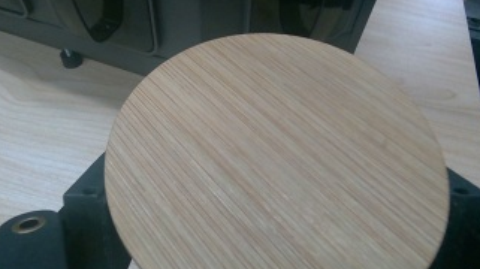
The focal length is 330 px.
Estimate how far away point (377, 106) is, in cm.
7.7
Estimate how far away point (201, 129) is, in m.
0.07
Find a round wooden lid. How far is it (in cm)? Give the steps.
Position in the image: (277, 181)
Edges: (105, 172), (444, 172)
Size in pixels = 444 - 105 = 339 px
True size ≈ 7.3 cm
Depth = focal length · true size / size in pixels = 330 · 7.3 / 339 = 7.1 cm
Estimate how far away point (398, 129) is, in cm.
7.4
